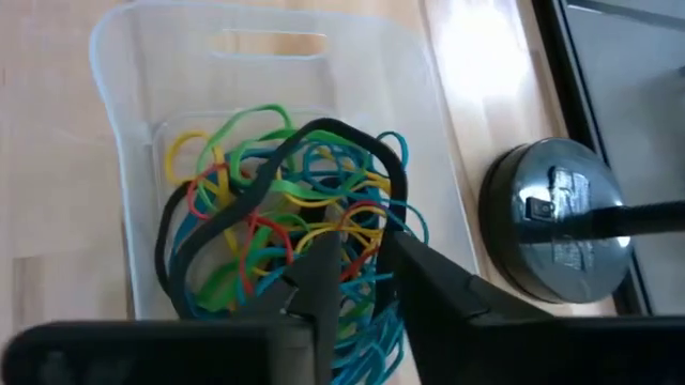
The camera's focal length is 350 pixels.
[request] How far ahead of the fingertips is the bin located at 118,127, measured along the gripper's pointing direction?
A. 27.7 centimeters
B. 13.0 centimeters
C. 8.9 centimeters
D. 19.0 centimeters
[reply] C.
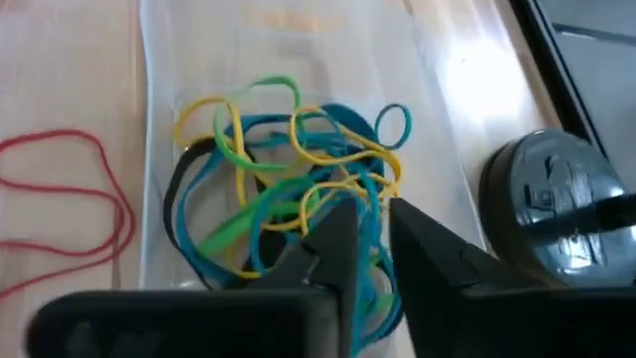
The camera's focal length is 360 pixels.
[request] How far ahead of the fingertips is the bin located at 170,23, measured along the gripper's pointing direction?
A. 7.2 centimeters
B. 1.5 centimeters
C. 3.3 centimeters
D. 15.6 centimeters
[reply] D.
